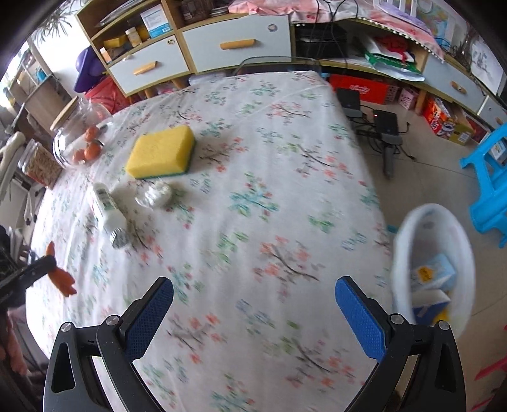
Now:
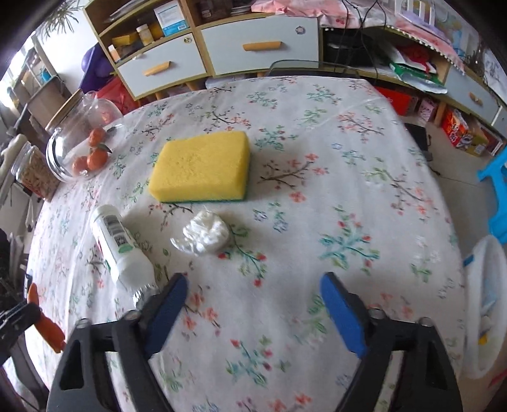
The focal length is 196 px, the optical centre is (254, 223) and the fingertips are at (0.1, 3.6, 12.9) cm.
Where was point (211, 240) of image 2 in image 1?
[157, 196]
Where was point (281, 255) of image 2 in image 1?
[204, 207]
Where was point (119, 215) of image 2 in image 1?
[107, 190]
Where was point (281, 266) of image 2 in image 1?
[203, 214]
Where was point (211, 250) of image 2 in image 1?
[159, 204]
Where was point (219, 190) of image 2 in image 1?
[168, 167]
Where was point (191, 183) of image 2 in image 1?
[150, 163]
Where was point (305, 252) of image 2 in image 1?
[219, 205]
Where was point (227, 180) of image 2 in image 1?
[170, 160]
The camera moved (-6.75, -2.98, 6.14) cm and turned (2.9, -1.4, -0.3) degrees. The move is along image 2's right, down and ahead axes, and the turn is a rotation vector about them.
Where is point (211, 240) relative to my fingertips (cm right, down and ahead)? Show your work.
Match in image 1: (157, 196)
Lens distortion: too large to triangulate
Depth ~ 13.7 cm
Right of the camera = (x - centre x) * depth / focal length = (211 - 254) * 13.7 / 196 = -3.0 cm
Down from the camera = (y - centre y) * depth / focal length = (240 - 223) * 13.7 / 196 = 1.2 cm
Offset = (right, down, depth) - fingertips = (-3.0, 1.2, 13.7) - (0.1, 3.6, 12.9) = (-3.1, -2.4, 0.8) cm
Between the fingers? no
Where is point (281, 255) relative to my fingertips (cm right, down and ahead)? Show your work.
Match in image 1: (204, 207)
Lens distortion: small
Without the rotation = (204, 207) rotated by (-2.9, 1.4, 0.3) degrees = (209, 217)
Shift in x = 209 - 281 = -72 px
Pixels from centre = 209 - 254 = -45 px
Depth = (focal length * move right - pixels from centre * move ahead) / shift = (196 * (-6.75) - (-45) * 6.14) / (-72) = (-1323 - (-276.3)) / (-72) = -1046.7 / (-72) = 14.5 cm
Right of the camera = (x - centre x) * depth / focal length = (281 - 254) * 14.5 / 196 = 2.0 cm
Down from the camera = (y - centre y) * depth / focal length = (255 - 223) * 14.5 / 196 = 2.4 cm
Offset = (right, down, depth) - fingertips = (2.0, 2.4, 14.5) - (0.1, 3.6, 12.9) = (1.9, -1.2, 1.6) cm
Between the fingers? no
